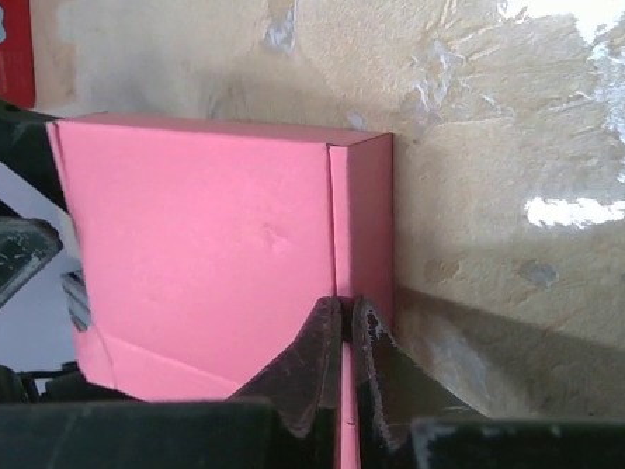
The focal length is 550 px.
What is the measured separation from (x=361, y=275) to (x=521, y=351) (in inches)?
1.76

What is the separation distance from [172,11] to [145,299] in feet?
0.45

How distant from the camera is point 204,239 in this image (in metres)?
0.17

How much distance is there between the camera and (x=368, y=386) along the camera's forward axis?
0.09m

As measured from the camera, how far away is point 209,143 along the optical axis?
0.16 m

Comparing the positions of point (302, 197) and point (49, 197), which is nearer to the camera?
point (302, 197)

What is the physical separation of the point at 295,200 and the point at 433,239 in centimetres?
3.8

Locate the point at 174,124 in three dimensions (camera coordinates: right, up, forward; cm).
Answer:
(-4.4, 3.5, 18.2)

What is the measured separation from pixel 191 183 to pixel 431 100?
74 millimetres

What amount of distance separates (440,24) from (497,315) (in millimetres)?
71

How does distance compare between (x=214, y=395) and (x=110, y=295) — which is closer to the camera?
(x=214, y=395)

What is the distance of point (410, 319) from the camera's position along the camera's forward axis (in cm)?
16.1

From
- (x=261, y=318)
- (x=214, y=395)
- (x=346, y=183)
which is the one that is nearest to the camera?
(x=346, y=183)

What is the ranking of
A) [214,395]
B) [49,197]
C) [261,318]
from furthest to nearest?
[49,197] → [214,395] → [261,318]

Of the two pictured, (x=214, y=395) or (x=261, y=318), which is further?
(x=214, y=395)

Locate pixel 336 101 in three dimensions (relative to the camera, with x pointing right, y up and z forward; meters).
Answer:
(0.007, 0.040, 0.168)

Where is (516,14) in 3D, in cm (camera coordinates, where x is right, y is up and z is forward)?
(4.2, 4.5, 11.0)

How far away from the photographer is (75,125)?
19.5 cm

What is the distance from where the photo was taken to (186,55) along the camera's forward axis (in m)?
0.26

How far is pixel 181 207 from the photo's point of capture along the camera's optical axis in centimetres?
17.2

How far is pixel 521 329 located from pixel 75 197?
0.530 feet

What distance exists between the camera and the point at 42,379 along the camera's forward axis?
1.501 feet

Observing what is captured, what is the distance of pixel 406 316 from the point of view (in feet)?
0.53
